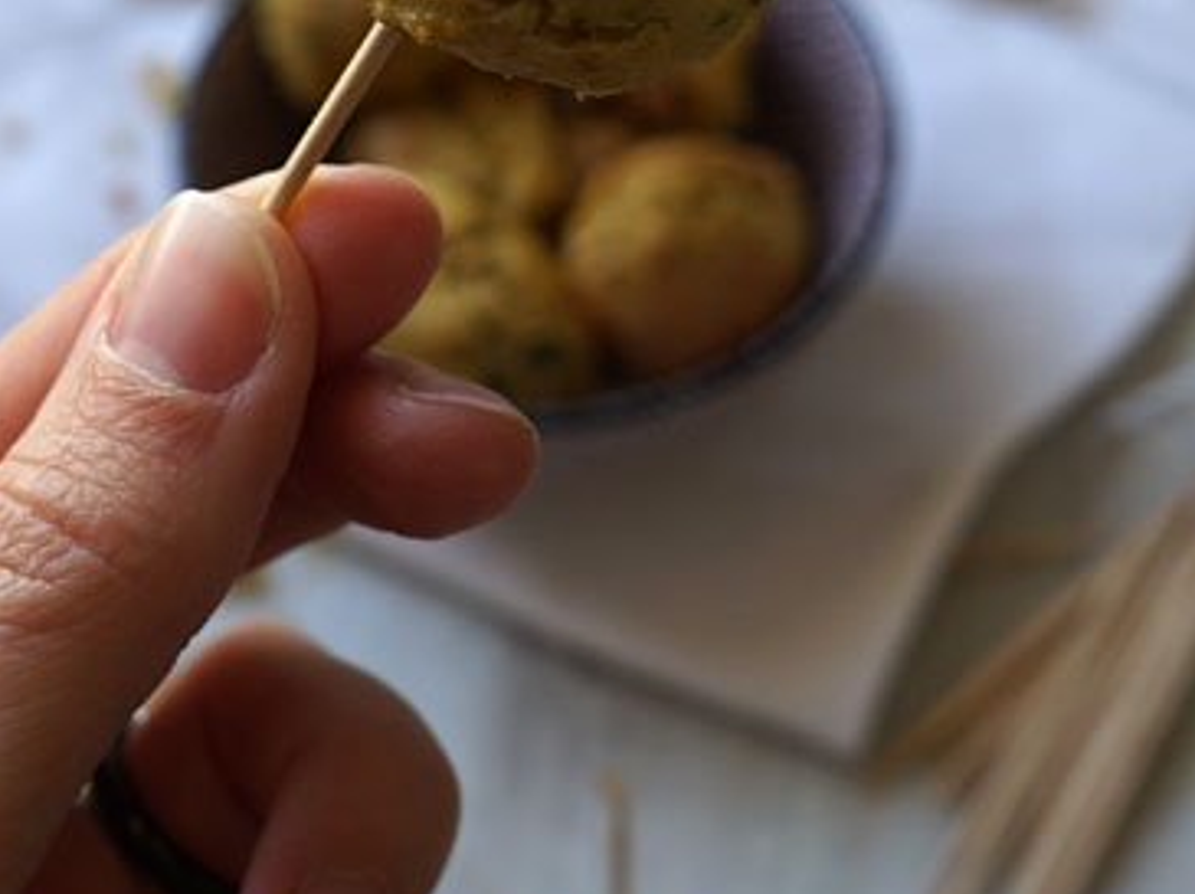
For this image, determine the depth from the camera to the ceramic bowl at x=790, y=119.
20.1 inches
